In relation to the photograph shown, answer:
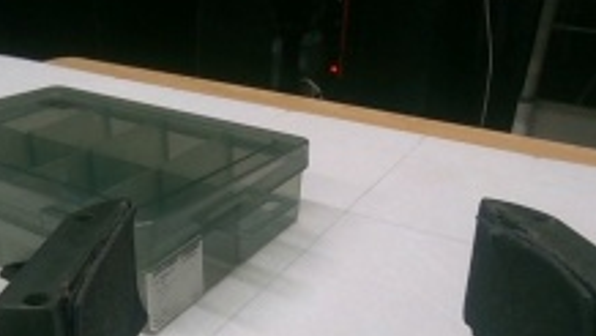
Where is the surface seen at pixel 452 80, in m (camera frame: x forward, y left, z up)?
(1.793, -0.444, 0.249)

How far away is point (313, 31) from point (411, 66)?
0.465m

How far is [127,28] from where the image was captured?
154.0cm

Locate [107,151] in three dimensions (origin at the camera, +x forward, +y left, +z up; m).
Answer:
(0.382, 0.124, 0.011)

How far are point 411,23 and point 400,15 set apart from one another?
4.4 centimetres

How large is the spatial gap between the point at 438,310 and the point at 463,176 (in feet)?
0.515

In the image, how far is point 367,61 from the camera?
1.872 meters

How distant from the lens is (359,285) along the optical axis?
10.91 inches

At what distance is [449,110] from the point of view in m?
1.831

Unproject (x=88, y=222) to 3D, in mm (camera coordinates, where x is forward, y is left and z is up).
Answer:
(92, 33, -9)

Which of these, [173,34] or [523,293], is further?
[173,34]

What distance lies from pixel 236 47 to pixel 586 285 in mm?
1789

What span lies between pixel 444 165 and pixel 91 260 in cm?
36.0

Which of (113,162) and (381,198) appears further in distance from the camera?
(381,198)

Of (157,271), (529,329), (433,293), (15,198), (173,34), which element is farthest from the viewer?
(173,34)

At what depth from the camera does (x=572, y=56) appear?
1.653m

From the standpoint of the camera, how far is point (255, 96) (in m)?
0.620

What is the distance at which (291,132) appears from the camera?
472 millimetres

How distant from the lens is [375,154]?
16.98 inches

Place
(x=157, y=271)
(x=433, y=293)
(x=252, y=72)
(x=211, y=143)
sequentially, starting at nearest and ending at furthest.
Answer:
1. (x=157, y=271)
2. (x=433, y=293)
3. (x=211, y=143)
4. (x=252, y=72)

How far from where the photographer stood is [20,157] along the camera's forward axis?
32.7 centimetres

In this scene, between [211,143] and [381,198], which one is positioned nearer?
[211,143]

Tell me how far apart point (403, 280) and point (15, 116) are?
0.246 meters
